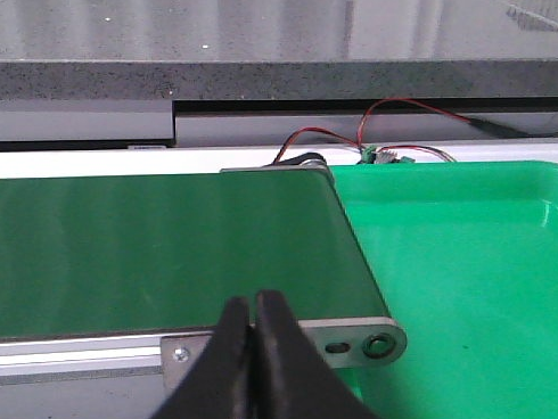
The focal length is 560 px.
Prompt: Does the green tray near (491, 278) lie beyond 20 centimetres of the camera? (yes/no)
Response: yes

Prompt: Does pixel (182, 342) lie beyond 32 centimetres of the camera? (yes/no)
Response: no

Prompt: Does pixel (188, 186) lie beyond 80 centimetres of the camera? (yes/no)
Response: no

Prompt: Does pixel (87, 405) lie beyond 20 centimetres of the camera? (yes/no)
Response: yes

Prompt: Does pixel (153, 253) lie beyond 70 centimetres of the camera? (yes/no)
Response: no

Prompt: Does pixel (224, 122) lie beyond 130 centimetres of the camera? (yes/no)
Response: no

